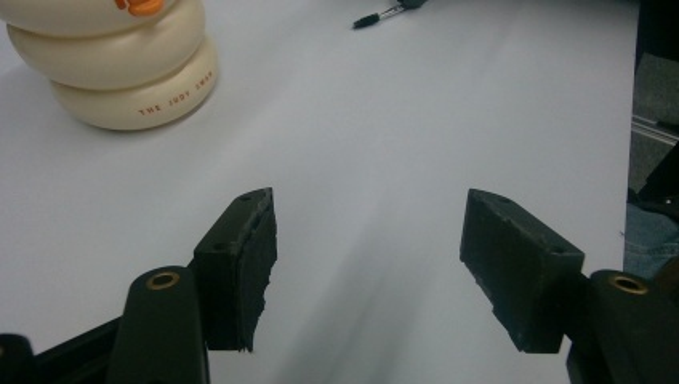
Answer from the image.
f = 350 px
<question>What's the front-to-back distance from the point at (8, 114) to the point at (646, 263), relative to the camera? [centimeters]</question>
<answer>5.5</answer>
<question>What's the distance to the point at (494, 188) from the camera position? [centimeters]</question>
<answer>21.6</answer>
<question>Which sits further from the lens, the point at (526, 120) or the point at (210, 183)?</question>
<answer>point at (526, 120)</answer>
